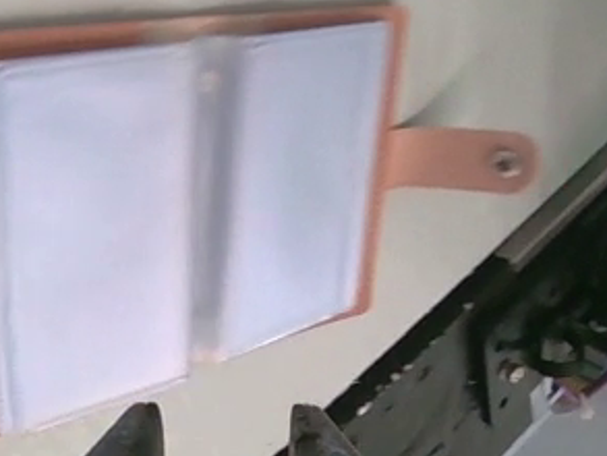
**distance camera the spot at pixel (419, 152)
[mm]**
315

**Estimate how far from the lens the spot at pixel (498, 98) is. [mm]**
348

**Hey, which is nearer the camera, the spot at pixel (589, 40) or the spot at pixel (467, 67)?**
spot at pixel (467, 67)

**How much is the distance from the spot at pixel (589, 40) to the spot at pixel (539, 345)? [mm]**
136

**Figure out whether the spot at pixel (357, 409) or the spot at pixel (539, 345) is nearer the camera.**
spot at pixel (357, 409)

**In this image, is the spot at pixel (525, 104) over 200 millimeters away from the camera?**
yes

